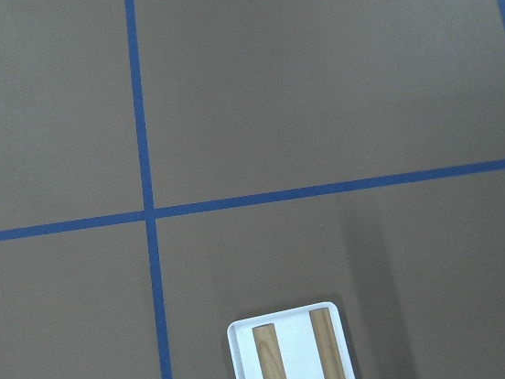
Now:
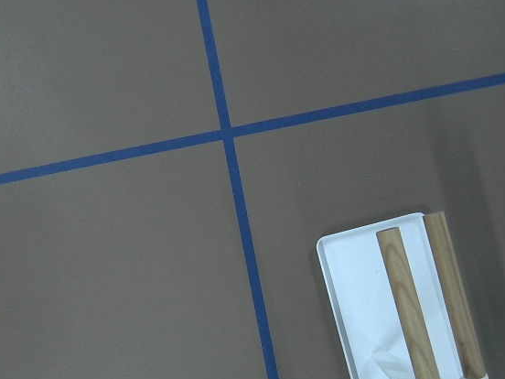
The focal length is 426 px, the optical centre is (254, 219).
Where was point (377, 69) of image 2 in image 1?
[295, 161]
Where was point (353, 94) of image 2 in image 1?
[272, 184]
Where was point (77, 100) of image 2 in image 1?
[9, 175]
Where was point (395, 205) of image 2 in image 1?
[308, 292]
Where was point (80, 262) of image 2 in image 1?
out of view
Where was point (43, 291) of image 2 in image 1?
out of view
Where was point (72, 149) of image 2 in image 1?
out of view
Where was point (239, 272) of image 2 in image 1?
[150, 353]
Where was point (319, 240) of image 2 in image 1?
[231, 325]
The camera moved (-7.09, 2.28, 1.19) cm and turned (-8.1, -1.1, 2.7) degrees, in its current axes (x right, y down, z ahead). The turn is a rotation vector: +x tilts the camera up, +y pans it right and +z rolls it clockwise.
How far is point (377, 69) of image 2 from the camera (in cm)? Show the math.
In image 1: (295, 161)
Lens distortion: small
With the camera's turn undone = (295, 161) rotated by (8.1, 1.1, -2.7) degrees = (300, 96)
Disparity in x = 300 - 377 = -77 px
Pixels from centre = 300 - 254 = 46 px
Depth = (focal length · move right - pixels from centre · move ahead) / disparity = (426 · (-7.09) - 46 · 1.19) / (-77) = (-3020.34 - 54.74) / (-77) = -3075.08 / (-77) = 39.9 cm
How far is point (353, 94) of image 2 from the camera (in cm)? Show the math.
In image 1: (272, 184)
Lens distortion: small
With the camera's turn undone = (272, 184) rotated by (8.1, 1.1, -2.7) degrees = (278, 121)
Disparity in x = 278 - 353 = -75 px
Pixels from centre = 278 - 254 = 24 px
Depth = (focal length · move right - pixels from centre · move ahead) / disparity = (426 · (-7.09) - 24 · 1.19) / (-75) = (-3020.34 - 28.56) / (-75) = -3048.9 / (-75) = 40.7 cm
